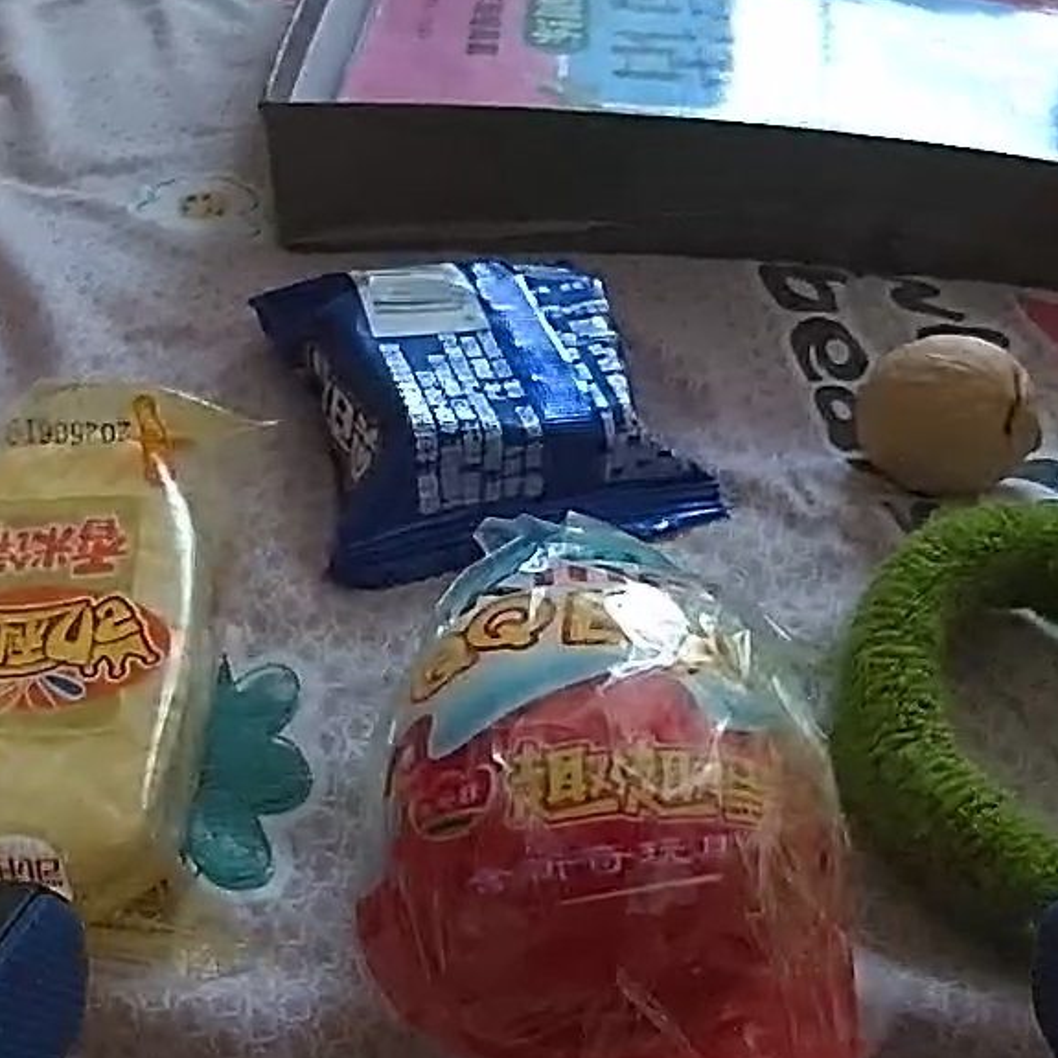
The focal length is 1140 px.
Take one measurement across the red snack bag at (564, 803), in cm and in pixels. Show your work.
Actual size ≈ 5.0 cm
Endpoints: (387, 770), (848, 858)
Apparent size = √((848 − 387)² + (858 − 770)²) = 469 px
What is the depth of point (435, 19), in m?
0.32
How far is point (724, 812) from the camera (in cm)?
10.8
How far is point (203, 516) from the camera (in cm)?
16.6
